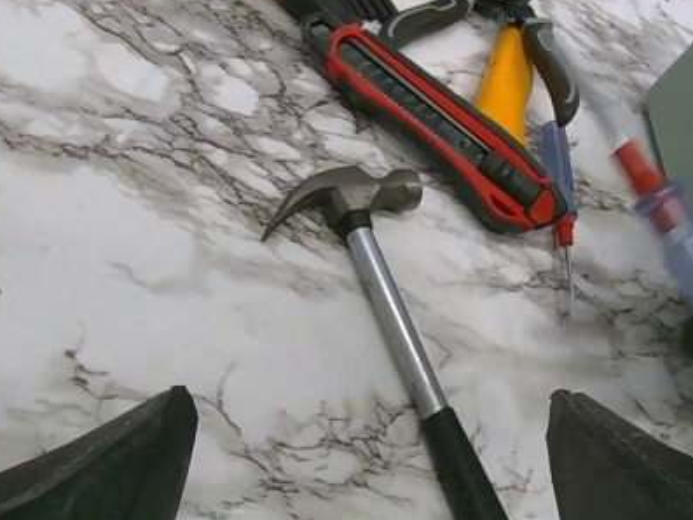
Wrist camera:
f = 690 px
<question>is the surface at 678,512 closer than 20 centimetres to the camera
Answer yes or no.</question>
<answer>Yes.</answer>
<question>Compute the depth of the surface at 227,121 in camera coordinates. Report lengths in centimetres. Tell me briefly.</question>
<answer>From the viewpoint of this photo, the surface at 227,121 is 31.8 centimetres away.</answer>
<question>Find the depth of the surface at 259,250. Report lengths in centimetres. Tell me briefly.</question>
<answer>The camera sees the surface at 259,250 at a depth of 29.2 centimetres.</answer>
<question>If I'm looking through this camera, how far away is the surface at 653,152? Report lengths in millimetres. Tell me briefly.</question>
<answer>From where the picture was taken, the surface at 653,152 is about 472 millimetres away.</answer>
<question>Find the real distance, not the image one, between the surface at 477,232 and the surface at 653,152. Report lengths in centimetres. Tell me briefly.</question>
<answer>A string stretched from the surface at 477,232 to the surface at 653,152 would measure 19.8 centimetres.</answer>
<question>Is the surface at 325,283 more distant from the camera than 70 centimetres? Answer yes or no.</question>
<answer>No.</answer>
